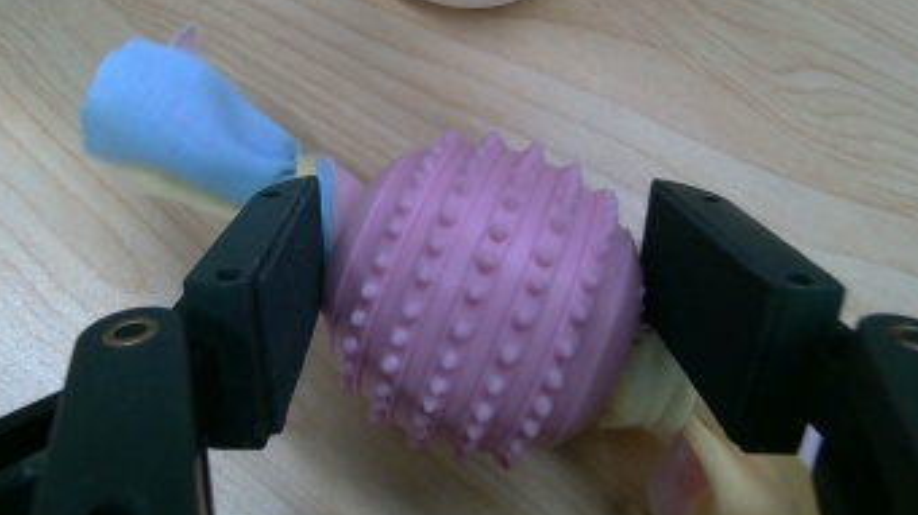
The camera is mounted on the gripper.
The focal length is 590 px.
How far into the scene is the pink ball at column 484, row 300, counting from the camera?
The camera is 8.4 centimeters from the pink ball at column 484, row 300.
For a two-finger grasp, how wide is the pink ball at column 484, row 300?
Somewhere near 4.7 centimeters.
